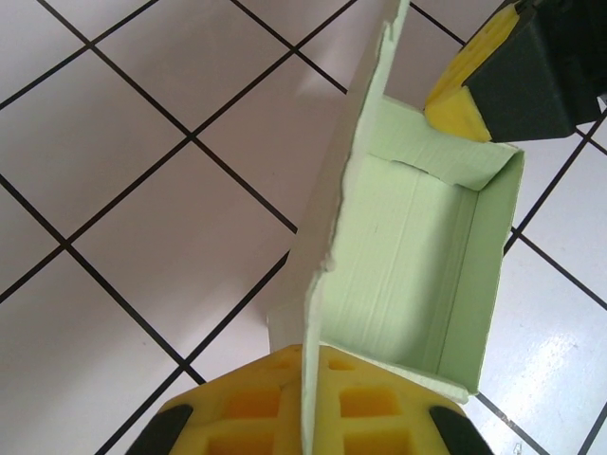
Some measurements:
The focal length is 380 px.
To grasp the paper box at pixel (408, 275), the jaws have to slide right.
Counting only the direction the gripper points, the paper box at pixel (408, 275) is ahead of the jaw tips by 12.7 cm.
